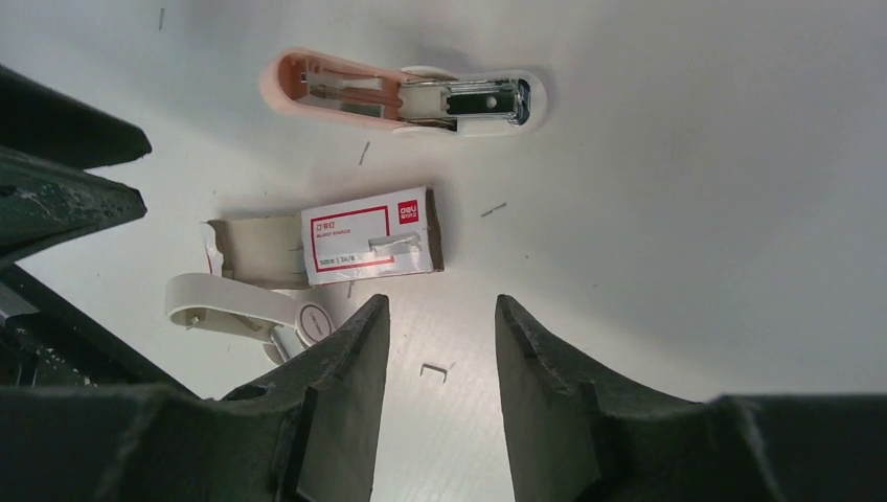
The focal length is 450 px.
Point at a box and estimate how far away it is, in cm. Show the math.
Location: (370, 237)
Edges: (367, 198), (376, 276)
Apparent span = sqrt((376 - 367)**2 + (276 - 198)**2) = 79 px
Actual span ~ 3.6 cm
Depth = focal length * actual span / apparent span = 450 * 3.6 / 79 = 20.5 cm
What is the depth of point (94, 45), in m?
0.28
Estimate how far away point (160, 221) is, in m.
0.28
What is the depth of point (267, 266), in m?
0.25
